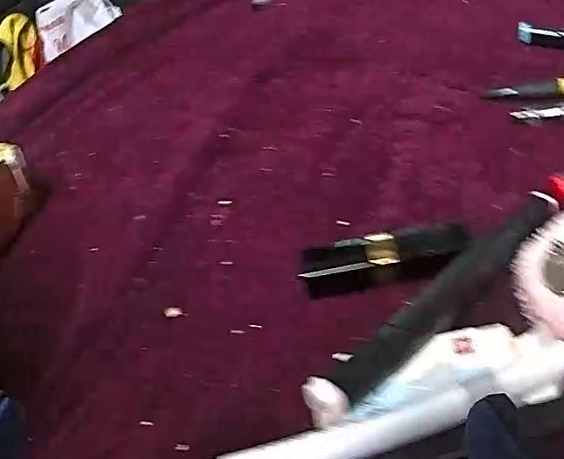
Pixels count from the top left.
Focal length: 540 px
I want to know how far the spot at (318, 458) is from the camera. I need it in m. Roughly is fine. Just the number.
0.16
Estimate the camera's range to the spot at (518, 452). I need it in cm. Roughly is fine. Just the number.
9
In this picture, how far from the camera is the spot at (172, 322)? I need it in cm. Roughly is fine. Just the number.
24
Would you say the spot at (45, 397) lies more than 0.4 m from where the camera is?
No.
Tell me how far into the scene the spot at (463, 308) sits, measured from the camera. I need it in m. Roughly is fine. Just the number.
0.20
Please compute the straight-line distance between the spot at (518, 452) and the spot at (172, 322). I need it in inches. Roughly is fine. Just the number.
7
